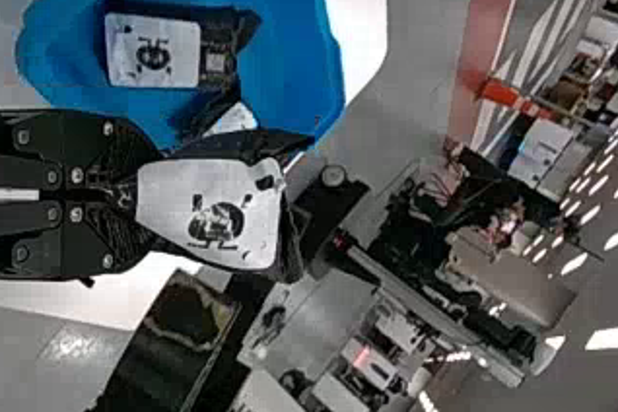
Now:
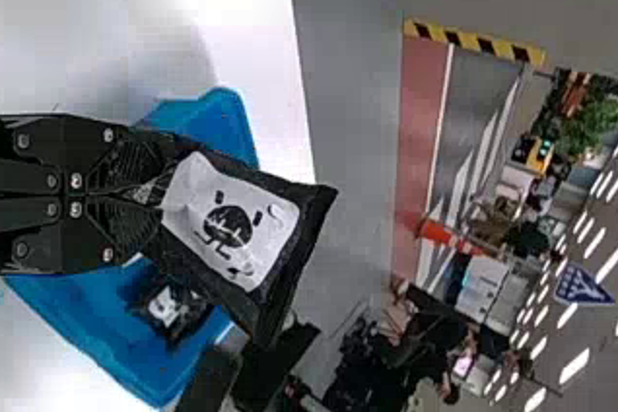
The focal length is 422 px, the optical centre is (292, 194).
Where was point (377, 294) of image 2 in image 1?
[429, 156]
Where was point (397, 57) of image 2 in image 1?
out of view
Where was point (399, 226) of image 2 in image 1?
[460, 85]
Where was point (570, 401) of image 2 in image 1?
[610, 266]
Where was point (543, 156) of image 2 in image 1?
out of view
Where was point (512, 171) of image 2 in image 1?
[601, 23]
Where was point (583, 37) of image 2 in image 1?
out of view
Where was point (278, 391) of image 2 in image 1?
[327, 241]
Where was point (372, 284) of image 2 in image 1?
[424, 147]
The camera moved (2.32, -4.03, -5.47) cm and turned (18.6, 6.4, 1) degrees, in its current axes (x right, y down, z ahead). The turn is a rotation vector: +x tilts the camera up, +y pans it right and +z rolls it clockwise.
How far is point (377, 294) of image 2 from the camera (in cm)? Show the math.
In image 1: (429, 156)
Lens distortion: small
With the camera's turn undone = (429, 156) rotated by (-18.6, -6.4, -1) degrees = (381, 292)
Shift in x = 381 - 377 = 4 px, too small to triangulate
Estimated depth ≈ 485.4 cm
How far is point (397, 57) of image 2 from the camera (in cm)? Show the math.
In image 1: out of view, so can't triangulate
Estimated depth ≈ 267.6 cm
